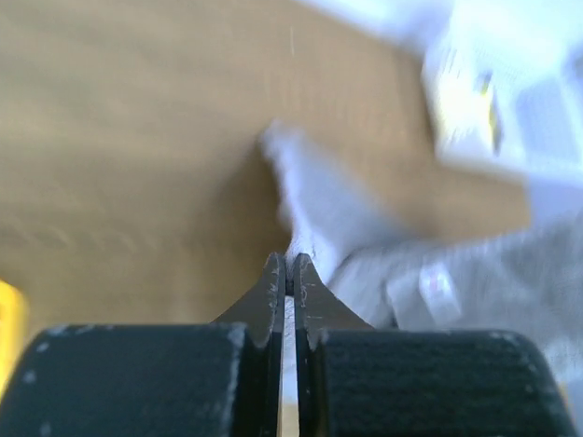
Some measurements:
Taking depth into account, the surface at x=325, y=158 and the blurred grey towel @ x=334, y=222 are 11.2 centimeters apart.
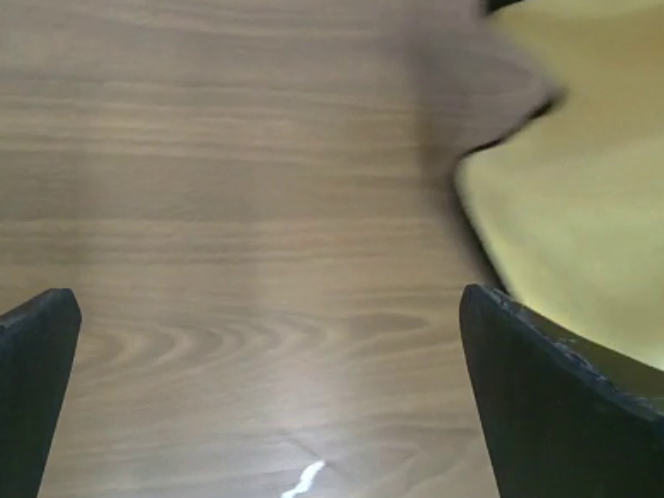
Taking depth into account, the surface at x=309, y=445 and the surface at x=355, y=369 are 4.3 centimeters apart.
